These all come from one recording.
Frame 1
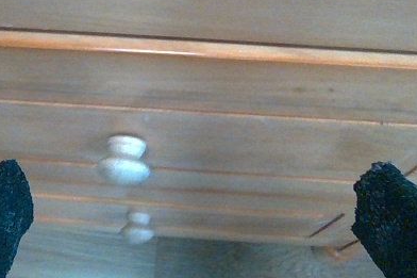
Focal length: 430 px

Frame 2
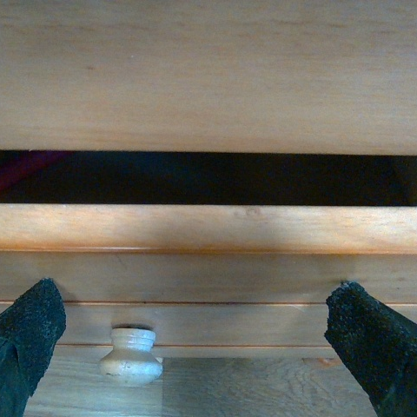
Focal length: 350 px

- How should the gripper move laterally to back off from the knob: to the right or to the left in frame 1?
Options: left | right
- right
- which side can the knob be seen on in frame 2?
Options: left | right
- left
